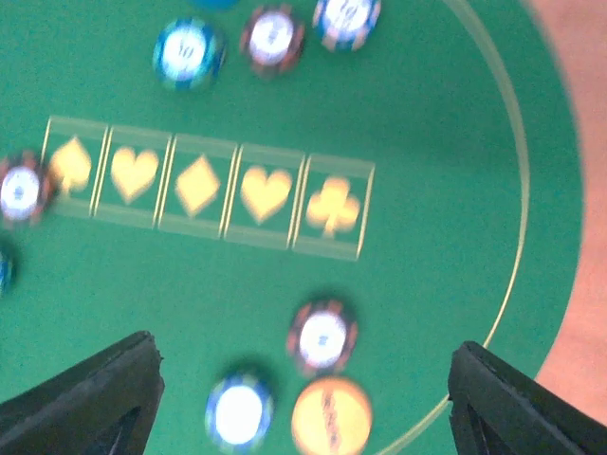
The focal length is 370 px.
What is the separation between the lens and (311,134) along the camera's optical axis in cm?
24.2

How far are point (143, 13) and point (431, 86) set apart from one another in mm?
201

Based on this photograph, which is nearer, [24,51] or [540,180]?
[540,180]

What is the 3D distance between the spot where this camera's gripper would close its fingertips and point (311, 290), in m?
0.14

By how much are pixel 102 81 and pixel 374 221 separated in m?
0.21

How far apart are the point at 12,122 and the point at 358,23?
9.56 inches

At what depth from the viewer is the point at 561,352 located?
227 mm

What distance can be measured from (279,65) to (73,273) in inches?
7.60

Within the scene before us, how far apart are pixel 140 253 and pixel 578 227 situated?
0.28 m

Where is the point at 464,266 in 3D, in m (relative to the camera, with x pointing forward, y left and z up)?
(0.232, -0.101, -0.025)

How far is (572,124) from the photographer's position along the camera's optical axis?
0.23m

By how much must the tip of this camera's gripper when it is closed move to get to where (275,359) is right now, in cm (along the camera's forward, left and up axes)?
(13.9, 1.9, -5.0)

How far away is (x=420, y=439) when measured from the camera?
0.23 metres

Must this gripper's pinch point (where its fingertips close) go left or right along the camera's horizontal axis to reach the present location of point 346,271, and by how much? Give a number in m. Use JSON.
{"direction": "right", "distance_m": 0.026}

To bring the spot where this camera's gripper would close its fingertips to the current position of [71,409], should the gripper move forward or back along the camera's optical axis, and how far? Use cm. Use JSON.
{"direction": "back", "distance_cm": 3.5}

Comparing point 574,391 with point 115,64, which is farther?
point 115,64

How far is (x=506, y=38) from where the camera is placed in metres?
0.24

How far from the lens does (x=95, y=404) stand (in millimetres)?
67

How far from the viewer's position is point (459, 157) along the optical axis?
236mm

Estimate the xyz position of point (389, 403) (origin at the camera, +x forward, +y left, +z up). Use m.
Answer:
(0.229, -0.053, -0.110)

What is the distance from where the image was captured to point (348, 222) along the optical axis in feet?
0.78

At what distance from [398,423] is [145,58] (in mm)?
290

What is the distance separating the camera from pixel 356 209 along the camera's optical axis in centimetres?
23.8

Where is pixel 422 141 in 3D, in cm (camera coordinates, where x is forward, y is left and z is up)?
(23.8, -7.6, 5.5)
